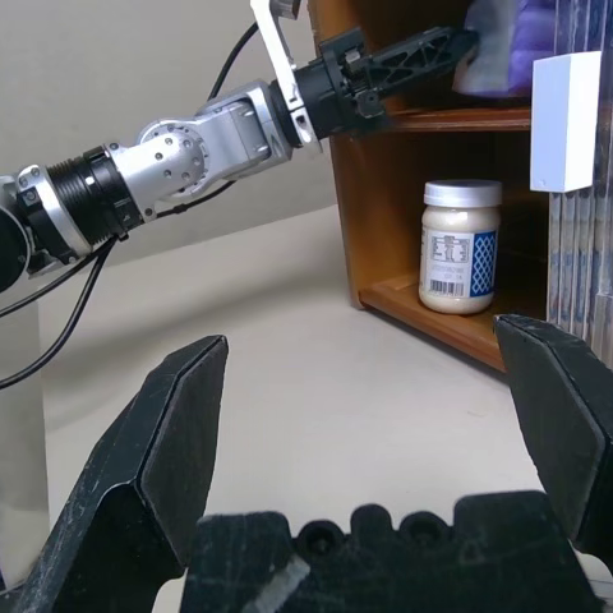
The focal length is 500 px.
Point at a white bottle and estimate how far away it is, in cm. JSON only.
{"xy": [461, 217], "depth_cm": 35.4}
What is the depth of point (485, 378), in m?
0.328
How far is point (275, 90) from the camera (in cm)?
32.9
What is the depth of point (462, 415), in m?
0.291
